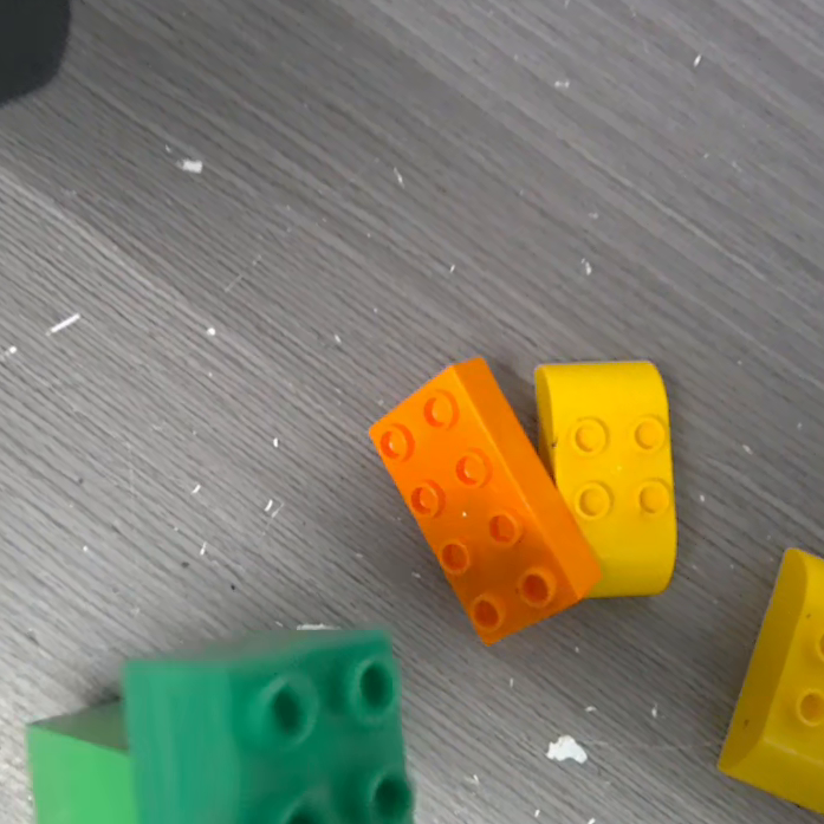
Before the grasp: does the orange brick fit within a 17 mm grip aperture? nope
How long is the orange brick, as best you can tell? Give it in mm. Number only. 62
